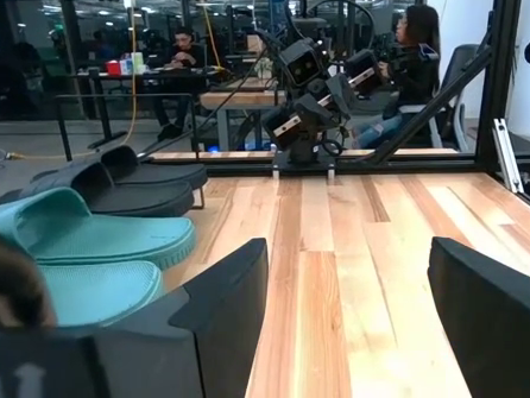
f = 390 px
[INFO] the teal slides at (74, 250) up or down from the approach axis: Down.
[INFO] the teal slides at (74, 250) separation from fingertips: 341mm.
